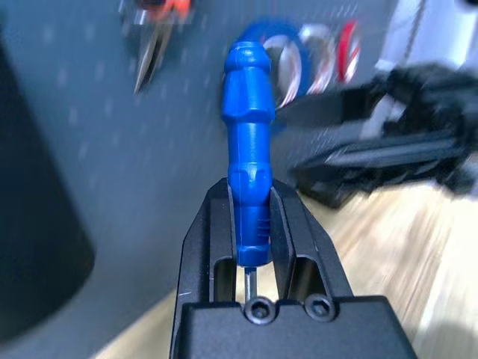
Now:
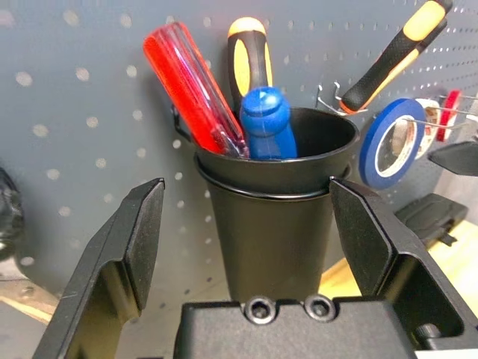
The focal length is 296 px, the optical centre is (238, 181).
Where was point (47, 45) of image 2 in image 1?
out of view
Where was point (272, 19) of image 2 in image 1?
out of view
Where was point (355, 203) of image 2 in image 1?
on the gripper
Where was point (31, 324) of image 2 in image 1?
out of view
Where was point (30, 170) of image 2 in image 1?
out of view
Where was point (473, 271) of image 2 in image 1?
[382, 220]
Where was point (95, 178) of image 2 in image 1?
out of view
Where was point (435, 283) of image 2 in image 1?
on the gripper
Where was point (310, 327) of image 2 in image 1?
on the gripper
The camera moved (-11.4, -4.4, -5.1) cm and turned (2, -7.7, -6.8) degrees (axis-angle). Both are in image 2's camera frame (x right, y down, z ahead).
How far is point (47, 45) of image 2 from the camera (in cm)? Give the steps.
In image 1: out of view, so can't triangulate
Estimated depth ≈ 13.0 cm
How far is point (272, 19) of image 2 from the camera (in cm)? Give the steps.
In image 1: out of view, so can't triangulate
Estimated depth ≈ 19.3 cm
